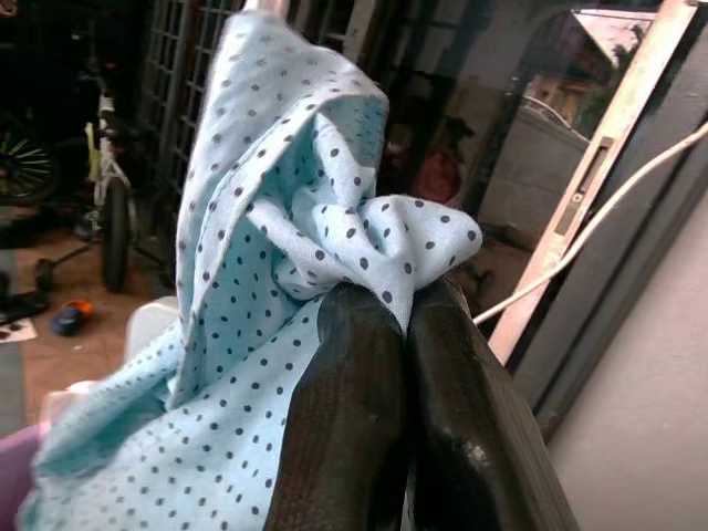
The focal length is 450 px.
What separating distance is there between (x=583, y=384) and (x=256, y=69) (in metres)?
0.668

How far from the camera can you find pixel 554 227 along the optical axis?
77.6 cm

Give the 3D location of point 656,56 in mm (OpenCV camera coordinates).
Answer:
(384, -255, 566)

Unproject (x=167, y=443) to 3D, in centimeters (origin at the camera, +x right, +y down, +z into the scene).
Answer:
(-4.8, 4.8, 11.5)

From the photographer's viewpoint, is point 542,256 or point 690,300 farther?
point 542,256

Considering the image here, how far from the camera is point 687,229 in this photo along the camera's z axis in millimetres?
539

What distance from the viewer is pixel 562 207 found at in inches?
29.89

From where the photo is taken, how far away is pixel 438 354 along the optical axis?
6.3 centimetres

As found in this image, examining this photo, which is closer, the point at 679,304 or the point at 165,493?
the point at 165,493

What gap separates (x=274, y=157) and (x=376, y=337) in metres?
0.049

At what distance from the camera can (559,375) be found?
0.637 m

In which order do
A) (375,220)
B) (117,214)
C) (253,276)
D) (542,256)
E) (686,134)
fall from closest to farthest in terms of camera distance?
(375,220) → (253,276) → (686,134) → (542,256) → (117,214)

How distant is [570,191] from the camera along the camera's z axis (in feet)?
2.419

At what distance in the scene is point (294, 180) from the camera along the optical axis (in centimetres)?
9.8

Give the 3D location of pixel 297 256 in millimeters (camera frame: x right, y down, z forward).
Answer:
(-11, -1, 89)

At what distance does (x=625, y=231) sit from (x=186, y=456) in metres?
0.588

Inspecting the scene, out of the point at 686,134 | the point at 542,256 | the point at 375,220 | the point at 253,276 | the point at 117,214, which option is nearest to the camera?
the point at 375,220

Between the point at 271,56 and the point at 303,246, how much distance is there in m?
0.061

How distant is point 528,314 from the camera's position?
799 mm

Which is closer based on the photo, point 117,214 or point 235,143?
point 235,143

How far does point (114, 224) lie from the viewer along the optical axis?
1.309 meters

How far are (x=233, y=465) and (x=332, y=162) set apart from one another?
0.237 ft

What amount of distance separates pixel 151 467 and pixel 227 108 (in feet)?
0.307
